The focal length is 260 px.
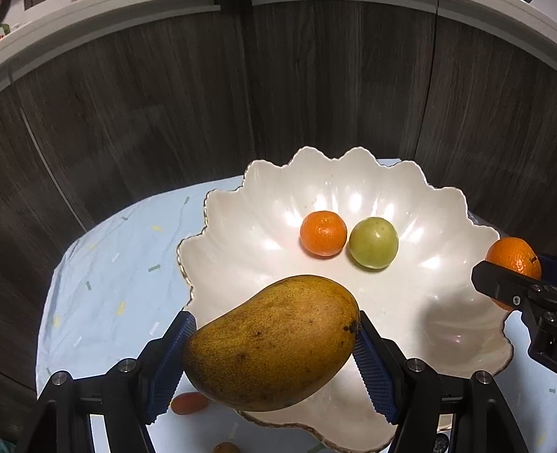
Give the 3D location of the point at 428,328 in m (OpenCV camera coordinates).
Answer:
(0.135, 0.087, 0.187)

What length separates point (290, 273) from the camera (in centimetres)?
23.9

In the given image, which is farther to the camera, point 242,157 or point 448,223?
point 242,157

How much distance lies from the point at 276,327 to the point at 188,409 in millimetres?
138

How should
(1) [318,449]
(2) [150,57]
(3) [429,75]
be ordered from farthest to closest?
(2) [150,57]
(3) [429,75]
(1) [318,449]

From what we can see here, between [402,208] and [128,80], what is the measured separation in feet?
1.446

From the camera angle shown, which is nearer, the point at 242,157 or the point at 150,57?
the point at 150,57

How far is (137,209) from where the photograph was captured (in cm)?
32.6

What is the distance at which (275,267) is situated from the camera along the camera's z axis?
0.801 ft

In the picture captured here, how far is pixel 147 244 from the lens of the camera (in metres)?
0.278

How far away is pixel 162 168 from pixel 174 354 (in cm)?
44.7

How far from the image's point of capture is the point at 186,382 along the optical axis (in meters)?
0.170

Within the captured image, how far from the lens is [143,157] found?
1.338ft

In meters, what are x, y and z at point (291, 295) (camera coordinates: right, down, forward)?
(0.005, 0.026, 0.094)

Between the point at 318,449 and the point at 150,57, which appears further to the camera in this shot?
the point at 150,57

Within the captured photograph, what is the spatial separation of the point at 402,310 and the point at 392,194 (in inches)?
5.18

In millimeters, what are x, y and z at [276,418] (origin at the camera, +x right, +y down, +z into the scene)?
(0, 101, 108)

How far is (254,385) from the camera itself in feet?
0.250

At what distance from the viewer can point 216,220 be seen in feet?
0.724

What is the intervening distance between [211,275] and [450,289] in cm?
22.3

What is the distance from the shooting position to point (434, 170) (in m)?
0.377

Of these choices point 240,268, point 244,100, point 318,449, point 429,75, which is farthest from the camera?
point 244,100
